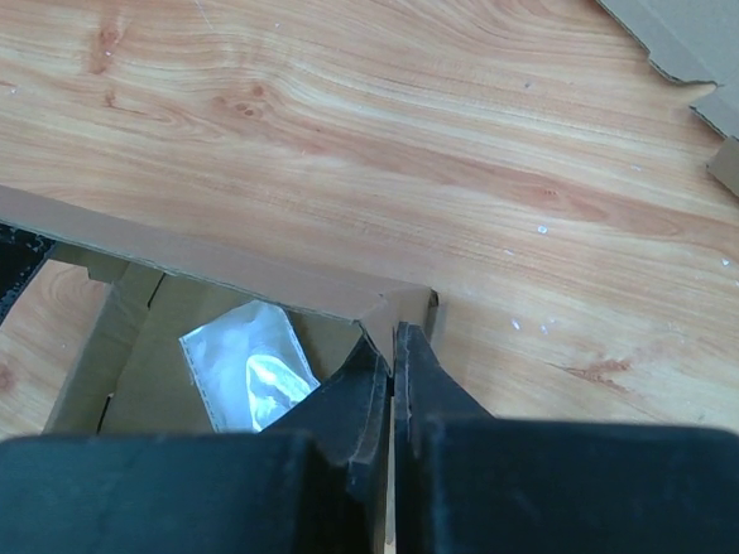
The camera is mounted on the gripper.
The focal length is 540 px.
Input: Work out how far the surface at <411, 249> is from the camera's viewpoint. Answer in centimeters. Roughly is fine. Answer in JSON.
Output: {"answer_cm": 23}
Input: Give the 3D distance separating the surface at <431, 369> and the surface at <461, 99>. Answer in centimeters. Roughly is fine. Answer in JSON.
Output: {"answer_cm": 16}
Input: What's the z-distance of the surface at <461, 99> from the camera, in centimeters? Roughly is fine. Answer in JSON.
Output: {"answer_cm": 23}
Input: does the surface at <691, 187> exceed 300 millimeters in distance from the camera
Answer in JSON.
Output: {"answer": false}
